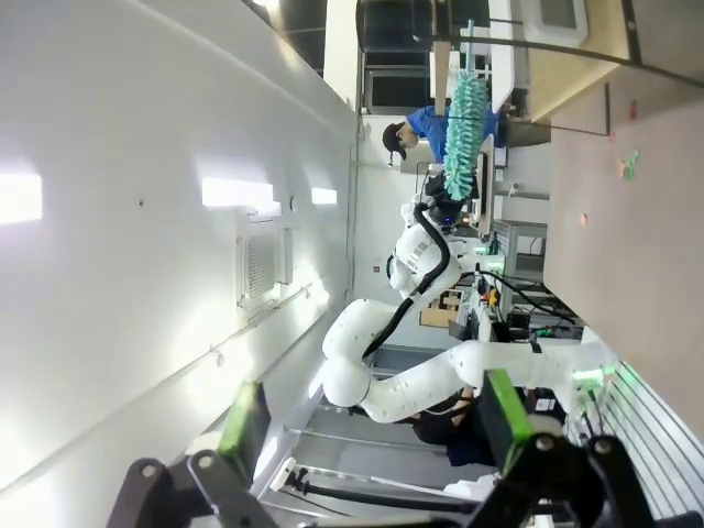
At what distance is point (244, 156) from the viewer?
9.323 feet

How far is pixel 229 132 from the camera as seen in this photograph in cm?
259.6

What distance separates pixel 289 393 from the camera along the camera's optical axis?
157.19 inches

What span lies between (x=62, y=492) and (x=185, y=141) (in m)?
2.02

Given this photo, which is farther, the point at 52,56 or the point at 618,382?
the point at 52,56

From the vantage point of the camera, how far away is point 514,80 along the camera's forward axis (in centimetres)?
146.1

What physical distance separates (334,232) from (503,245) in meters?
3.21

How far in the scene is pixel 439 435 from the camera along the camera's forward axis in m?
2.48

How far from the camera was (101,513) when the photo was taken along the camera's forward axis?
144.7 centimetres

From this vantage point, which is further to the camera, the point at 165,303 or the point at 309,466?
the point at 309,466

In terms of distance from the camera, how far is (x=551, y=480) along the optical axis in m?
0.08

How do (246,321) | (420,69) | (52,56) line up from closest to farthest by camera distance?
(52,56) → (246,321) → (420,69)

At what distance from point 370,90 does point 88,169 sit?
17.398 feet

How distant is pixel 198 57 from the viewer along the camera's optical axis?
82.40 inches

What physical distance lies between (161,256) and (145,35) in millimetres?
1227

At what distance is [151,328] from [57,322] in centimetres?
64.7

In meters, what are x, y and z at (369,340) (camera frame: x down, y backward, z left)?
(0.173, -0.994, -0.043)

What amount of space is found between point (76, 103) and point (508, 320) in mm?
2559

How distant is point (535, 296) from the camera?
89.39 inches

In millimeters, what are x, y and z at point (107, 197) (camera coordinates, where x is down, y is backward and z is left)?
(-351, -1587, 1149)

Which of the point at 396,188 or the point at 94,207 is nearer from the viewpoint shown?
the point at 94,207

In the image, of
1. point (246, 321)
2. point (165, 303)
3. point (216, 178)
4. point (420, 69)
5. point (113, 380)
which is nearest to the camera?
point (113, 380)

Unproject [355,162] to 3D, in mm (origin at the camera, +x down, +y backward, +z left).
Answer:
(-1722, -6023, -60)
